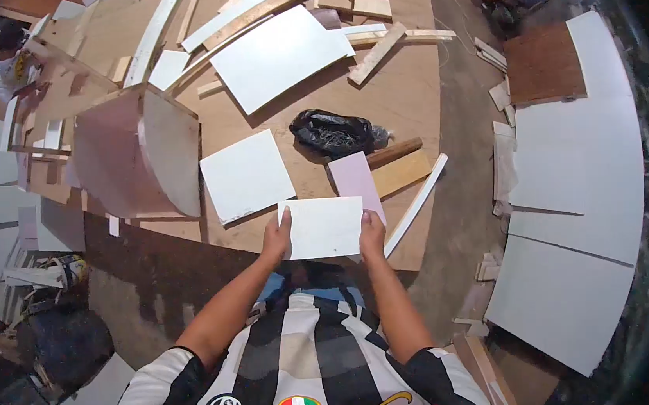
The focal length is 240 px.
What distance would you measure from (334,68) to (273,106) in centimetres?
22.8

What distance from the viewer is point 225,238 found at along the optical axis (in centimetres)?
67.0

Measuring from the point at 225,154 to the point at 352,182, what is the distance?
0.369 m

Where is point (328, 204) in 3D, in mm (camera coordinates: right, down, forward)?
(9, 4, 589)

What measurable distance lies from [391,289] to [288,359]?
0.911ft

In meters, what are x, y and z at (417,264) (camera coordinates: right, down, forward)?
(0.311, 0.207, 0.744)

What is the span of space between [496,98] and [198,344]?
7.651 feet

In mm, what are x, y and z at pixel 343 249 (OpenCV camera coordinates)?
(48, 119, 600)

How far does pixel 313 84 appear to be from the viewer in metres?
0.683

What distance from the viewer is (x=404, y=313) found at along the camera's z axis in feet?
1.454

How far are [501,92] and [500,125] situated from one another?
358 millimetres

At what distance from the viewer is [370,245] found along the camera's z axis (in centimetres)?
53.8

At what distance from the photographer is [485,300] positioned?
60.14 inches

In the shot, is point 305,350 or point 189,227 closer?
point 305,350

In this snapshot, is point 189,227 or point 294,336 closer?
point 294,336

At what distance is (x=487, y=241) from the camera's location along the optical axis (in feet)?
5.016

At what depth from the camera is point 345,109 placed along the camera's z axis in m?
0.692

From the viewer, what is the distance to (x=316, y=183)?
69.1cm

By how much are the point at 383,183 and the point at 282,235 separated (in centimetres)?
32.1

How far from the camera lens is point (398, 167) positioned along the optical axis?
26.63 inches
